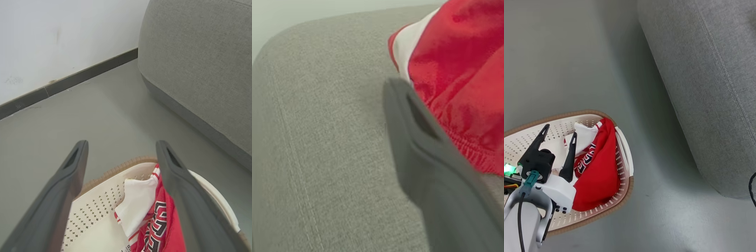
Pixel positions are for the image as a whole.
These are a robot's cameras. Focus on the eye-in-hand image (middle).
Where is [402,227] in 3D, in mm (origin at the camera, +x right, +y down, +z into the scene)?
(14, 62, 246)

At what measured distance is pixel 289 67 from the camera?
0.402m

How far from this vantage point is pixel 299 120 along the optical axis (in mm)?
336

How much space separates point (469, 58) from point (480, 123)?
0.043m

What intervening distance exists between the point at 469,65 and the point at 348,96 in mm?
122

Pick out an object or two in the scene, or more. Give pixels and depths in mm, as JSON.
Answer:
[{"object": "seat", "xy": [334, 202], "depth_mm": 268}]

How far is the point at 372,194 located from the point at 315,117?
0.317 ft

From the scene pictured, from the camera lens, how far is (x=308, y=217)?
27.1cm

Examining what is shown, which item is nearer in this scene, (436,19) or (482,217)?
(482,217)

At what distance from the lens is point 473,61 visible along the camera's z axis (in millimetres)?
245

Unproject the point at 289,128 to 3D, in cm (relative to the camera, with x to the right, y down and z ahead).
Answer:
(-7.9, 0.1, 33.7)

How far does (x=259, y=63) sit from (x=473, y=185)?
40.9 cm

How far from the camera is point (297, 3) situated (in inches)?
28.63

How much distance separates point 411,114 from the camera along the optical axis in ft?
0.313

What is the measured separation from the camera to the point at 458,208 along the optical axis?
2.98 inches

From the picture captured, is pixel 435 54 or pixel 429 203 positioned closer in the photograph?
pixel 429 203

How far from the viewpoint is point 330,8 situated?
756mm

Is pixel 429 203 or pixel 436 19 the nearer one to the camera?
pixel 429 203
